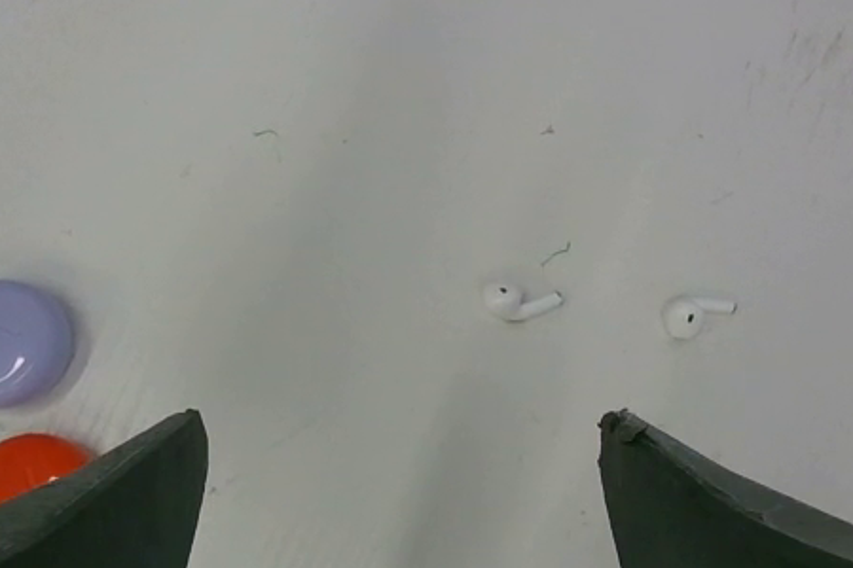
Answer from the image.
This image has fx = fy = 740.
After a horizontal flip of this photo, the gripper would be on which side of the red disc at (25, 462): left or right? Left
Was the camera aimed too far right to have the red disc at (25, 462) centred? Yes
